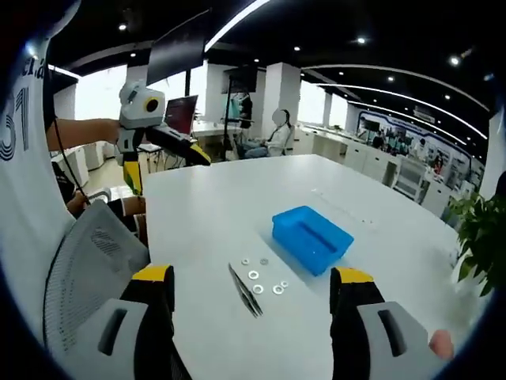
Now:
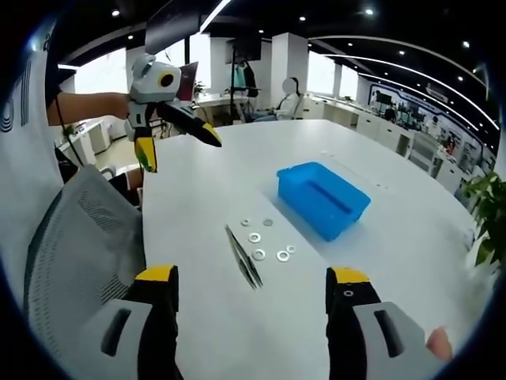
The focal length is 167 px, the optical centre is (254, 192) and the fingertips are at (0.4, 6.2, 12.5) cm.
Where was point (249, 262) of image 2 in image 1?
[251, 295]
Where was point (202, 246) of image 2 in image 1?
[208, 282]
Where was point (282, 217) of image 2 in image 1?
[276, 256]
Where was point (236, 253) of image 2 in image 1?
[238, 288]
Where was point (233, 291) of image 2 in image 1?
[237, 320]
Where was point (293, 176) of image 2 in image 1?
[286, 219]
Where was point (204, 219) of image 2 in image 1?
[208, 258]
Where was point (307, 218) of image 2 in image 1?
[298, 257]
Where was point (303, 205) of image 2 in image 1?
[294, 246]
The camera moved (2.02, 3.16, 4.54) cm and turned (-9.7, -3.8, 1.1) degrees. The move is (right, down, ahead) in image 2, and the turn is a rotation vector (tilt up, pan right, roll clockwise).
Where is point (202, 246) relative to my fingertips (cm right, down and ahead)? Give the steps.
In image 1: (208, 282)
Lens distortion: too large to triangulate
Depth by eye ≈ 24.4 cm
Right of the camera ≈ -8.2 cm
Down from the camera ≈ 8.4 cm
From the fingertips = (right, down, depth) − fingertips = (-8.2, 8.4, 24.4) − (0.4, 6.2, 12.5) = (-8.6, 2.2, 11.9) cm
Between the fingers? no
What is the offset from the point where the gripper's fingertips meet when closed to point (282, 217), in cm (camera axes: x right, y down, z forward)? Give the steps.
In image 1: (276, 256)
Lens distortion: small
Without the rotation = (276, 256) rotated by (9.7, 3.8, -1.1) degrees = (287, 225)
Disparity in y = 225 − 217 = 8 px, too small to triangulate
Depth by eye ≈ 30.3 cm
Right of the camera = (x − centre x) × depth / focal length = (282 − 254) × 30.3 / 167 = 5.1 cm
Down from the camera = (y − centre y) × depth / focal length = (217 − 192) × 30.3 / 167 = 4.5 cm
From the fingertips = (right, down, depth) − fingertips = (5.1, 4.5, 30.3) − (0.4, 6.2, 12.5) = (4.7, -1.7, 17.8) cm
Between the fingers? no
